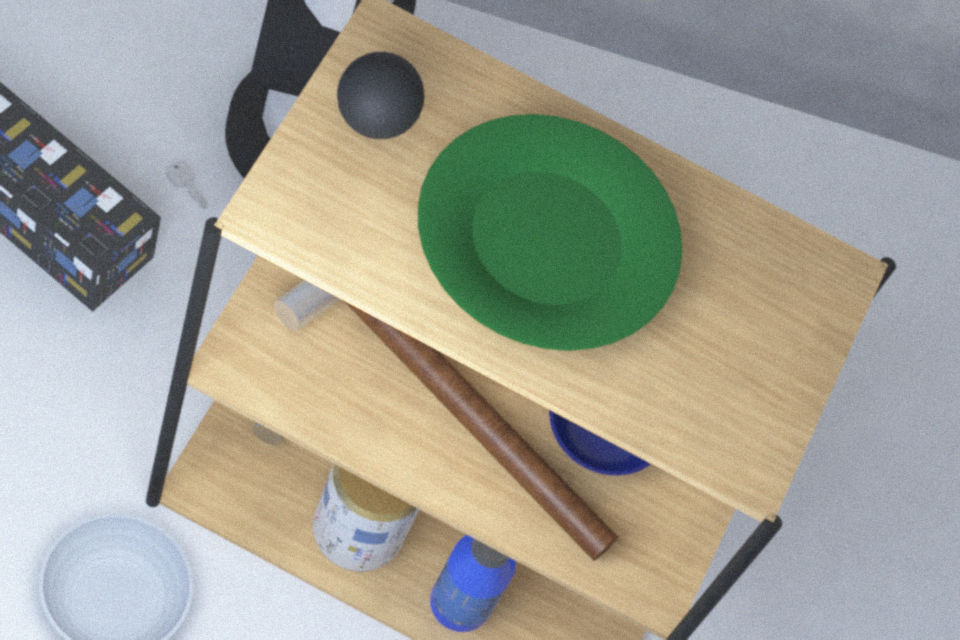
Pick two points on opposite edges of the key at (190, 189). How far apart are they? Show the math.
Real size ≈ 4.9 cm
Edge pixels: (173, 164), (204, 209)
Size in the image = √((204 − 173)² + (209 − 164)²) = 55 px
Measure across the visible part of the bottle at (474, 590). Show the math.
Real size ≈ 4.8 cm
Edge pixels: (441, 573), (497, 602)
Size in the image = √((497 − 441)² + (602 − 573)²) = 63 px
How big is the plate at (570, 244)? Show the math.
Real size ≈ 17.5 cm
Edge pixels: (433, 162), (665, 301)
Size in the image = √((665 − 433)² + (301 − 162)²) = 270 px
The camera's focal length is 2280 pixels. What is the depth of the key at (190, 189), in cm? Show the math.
Distance from the camera = focal length × real size / size in the image = 2280 × 4.9 / 55 = 203.1 cm
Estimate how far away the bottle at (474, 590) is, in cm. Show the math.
Distance from the camera = focal length × real size / size in the image = 2280 × 4.8 / 63 = 173.7 cm
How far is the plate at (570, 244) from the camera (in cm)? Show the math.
Distance from the camera = focal length × real size / size in the image = 2280 × 17.5 / 270 = 147.8 cm
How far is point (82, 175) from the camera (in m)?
1.854
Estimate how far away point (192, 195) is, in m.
1.944
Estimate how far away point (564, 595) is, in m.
1.838
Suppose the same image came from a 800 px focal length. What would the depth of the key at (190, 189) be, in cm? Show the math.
Distance from the camera = focal length × real size / size in the image = 800 × 4.9 / 55 = 71.3 cm
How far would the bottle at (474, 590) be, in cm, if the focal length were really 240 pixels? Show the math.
Distance from the camera = focal length × real size / size in the image = 240 × 4.8 / 63 = 18.3 cm
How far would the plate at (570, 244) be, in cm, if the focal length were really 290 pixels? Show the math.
Distance from the camera = focal length × real size / size in the image = 290 × 17.5 / 270 = 18.8 cm
